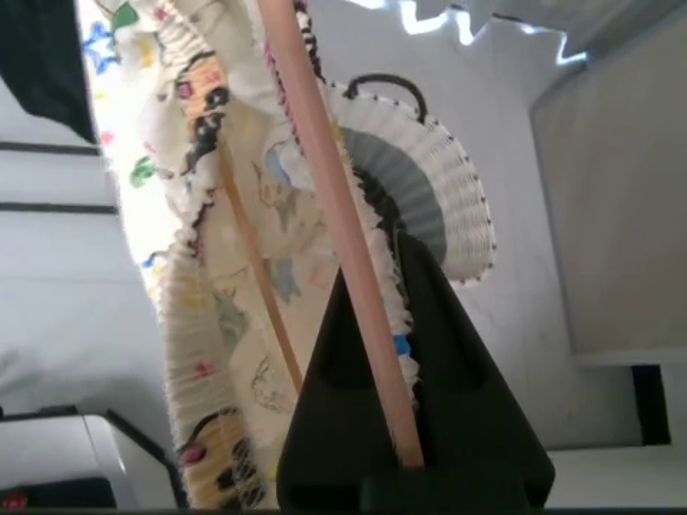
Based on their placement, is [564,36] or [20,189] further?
[564,36]

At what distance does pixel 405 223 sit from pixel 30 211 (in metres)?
0.848

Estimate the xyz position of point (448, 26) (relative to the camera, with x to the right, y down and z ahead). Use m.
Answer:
(0.331, -0.728, 1.440)

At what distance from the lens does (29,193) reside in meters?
1.031

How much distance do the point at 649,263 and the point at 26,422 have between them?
1335 mm

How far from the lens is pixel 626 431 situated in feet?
4.289

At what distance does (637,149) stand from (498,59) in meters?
0.546

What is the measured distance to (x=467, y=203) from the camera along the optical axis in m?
0.858

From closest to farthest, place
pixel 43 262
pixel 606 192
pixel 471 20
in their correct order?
1. pixel 43 262
2. pixel 606 192
3. pixel 471 20

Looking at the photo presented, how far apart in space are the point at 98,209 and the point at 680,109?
1.380m

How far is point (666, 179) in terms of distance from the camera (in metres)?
1.087

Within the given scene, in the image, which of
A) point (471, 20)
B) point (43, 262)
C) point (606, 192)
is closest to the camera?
point (43, 262)

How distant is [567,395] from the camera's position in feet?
4.232

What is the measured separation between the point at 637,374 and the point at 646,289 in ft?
1.174

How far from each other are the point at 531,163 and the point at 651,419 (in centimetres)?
81.7

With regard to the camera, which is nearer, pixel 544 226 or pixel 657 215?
pixel 657 215

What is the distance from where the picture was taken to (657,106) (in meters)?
1.109

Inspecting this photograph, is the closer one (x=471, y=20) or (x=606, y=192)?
(x=606, y=192)

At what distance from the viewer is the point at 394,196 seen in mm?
1068

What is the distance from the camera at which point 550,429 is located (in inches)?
49.36

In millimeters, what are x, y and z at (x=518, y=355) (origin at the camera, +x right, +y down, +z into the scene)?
(490, 274, 1279)

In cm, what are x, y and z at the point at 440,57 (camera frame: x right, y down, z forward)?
(29.7, -61.4, 140.9)

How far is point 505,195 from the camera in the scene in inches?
54.23
